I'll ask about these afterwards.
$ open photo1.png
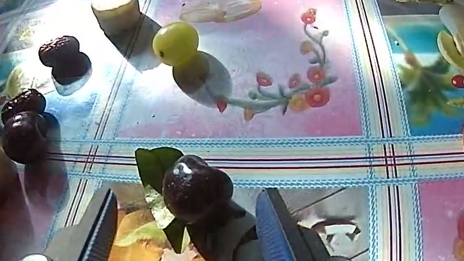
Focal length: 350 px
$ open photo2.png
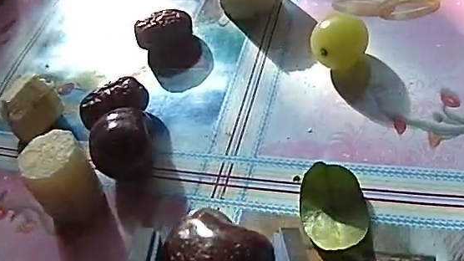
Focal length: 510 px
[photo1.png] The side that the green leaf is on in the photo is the left.
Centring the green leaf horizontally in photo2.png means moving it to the left.
